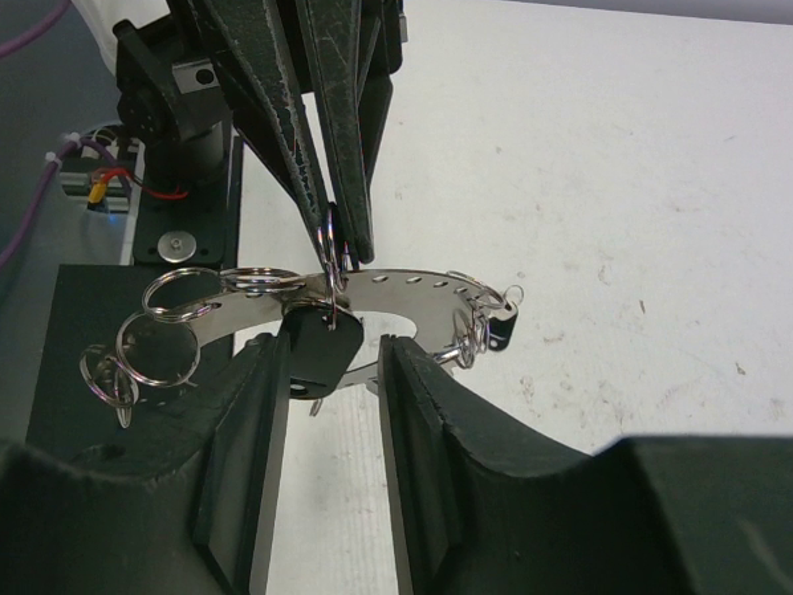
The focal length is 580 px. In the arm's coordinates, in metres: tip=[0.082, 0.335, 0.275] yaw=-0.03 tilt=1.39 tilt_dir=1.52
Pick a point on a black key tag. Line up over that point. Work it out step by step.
Black key tag: pixel (322, 346)
Where the gripper would land: (330, 354)
Error right in the image ≈ -0.003 m
Error up in the image ≈ 0.002 m
Image right, in the arm's axes = (cos(yaw), sin(yaw)) = (cos(-0.03), sin(-0.03)) = (1.000, -0.030)
Image up, in the arm's axes = (-sin(yaw), cos(yaw)) = (0.030, 1.000)
Move = error right × image right + error up × image up = -0.003 × (1.000, -0.030) + 0.002 × (0.030, 1.000) = (-0.003, 0.002) m
Goal = tip + move = (0.082, 0.335) + (-0.003, 0.002) = (0.079, 0.337) m
Distance to move = √((-0.003)² + 0.002²) = 0.004 m
Lined up to begin with (within 0.02 m)? 0.004 < 0.02, so yes
